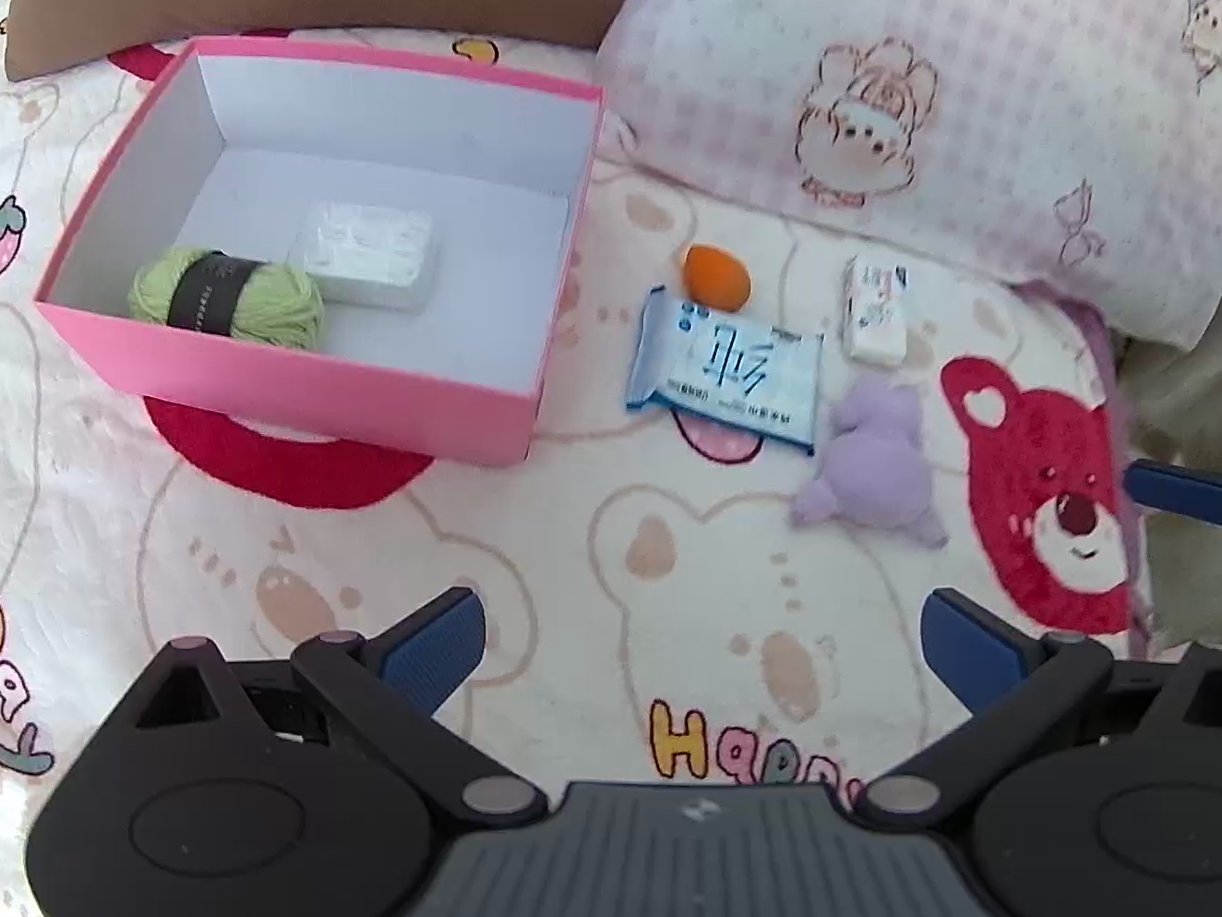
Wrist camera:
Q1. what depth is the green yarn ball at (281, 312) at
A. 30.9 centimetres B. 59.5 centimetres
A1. A. 30.9 centimetres

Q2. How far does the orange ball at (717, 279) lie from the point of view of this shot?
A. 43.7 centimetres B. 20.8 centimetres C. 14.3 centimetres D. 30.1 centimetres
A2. A. 43.7 centimetres

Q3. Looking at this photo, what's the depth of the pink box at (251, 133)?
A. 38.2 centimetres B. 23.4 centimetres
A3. A. 38.2 centimetres

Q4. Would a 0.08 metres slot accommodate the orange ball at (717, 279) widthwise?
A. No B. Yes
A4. B. Yes

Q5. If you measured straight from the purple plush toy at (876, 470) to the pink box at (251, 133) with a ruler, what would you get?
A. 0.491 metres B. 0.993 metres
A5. A. 0.491 metres

